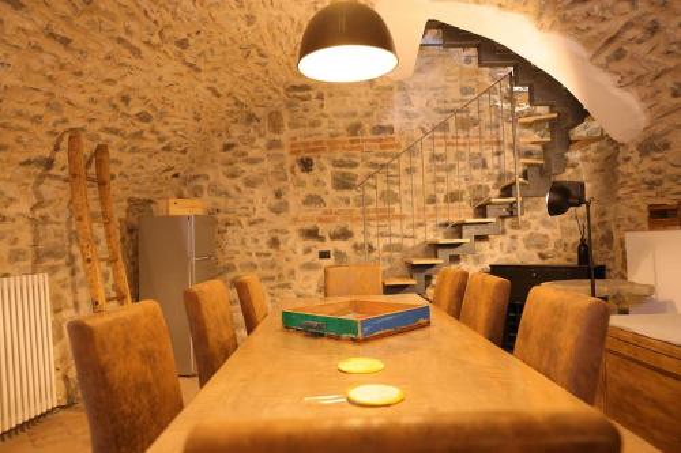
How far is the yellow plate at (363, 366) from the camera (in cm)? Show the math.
Opposite edges: (337, 365), (384, 365)
Actual size ≈ 13.2 cm
Apparent size = 384 - 337 = 47 px
Focal length ≈ 470 px
Depth = focal length * actual size / apparent size = 470 * 13.2 / 47 = 132.0 cm
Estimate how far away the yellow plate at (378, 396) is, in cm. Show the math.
Opposite edges: (346, 395), (404, 395)
Actual size ≈ 12.5 cm
Apparent size = 404 - 346 = 58 px
Depth = focal length * actual size / apparent size = 470 * 12.5 / 58 = 101.3 cm
